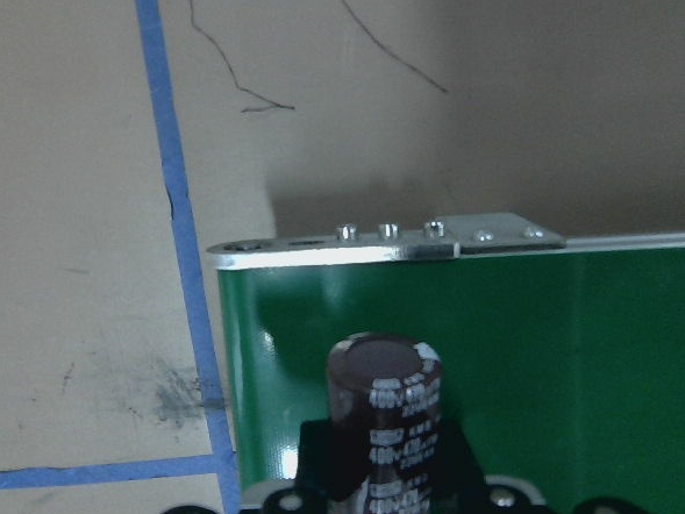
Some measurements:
Estimate the real-world distance between the spot at pixel (494, 447) and the spot at pixel (49, 318). -> Close to 8.2 inches.
Could you check if the spot at pixel (491, 200) is closer to the camera than 19 inches? Return a boolean. -> true
How much distance separates the camera from the spot at pixel (49, 318)? -> Close to 10.0 inches.
If I'm looking through this camera, how far away is the spot at pixel (364, 184)? -> Depth: 9.3 inches.
Range to the spot at pixel (532, 455)? -> Estimated at 7.2 inches.
Tell me the distance from the viewpoint to the spot at pixel (294, 419). -> Depth: 7.2 inches.
